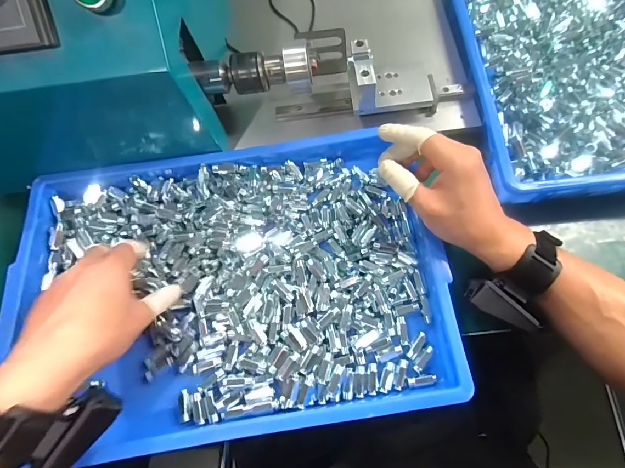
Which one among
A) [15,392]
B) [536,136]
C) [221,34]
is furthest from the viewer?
[221,34]

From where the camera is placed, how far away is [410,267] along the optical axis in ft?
1.25

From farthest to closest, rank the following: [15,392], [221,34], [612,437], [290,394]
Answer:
[612,437] > [221,34] > [290,394] > [15,392]

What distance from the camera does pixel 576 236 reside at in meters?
0.38

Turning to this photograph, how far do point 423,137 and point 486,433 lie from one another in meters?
0.38

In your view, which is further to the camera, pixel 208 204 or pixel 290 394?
pixel 208 204

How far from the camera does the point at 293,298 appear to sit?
1.274 feet

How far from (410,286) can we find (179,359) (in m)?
0.24

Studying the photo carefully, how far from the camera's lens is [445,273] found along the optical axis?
34.5cm

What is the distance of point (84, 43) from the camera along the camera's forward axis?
0.31m

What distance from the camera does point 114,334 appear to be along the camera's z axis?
320 millimetres

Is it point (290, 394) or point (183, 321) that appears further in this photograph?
point (183, 321)

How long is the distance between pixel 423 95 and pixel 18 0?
0.36 meters

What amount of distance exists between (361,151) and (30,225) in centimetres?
36.7

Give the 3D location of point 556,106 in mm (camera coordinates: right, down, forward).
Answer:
(276, -145, 375)

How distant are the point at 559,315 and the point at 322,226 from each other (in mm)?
250

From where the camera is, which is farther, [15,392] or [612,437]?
[612,437]

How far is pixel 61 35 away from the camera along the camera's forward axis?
30.8 centimetres

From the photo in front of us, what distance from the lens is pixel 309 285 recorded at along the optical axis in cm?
39.1

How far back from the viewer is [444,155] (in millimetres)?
305

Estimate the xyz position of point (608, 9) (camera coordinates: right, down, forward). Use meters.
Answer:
(0.357, -0.272, 0.387)

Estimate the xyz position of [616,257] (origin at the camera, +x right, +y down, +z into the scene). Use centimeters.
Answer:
(33.5, 2.6, 36.5)

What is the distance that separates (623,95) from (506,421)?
15.96 inches
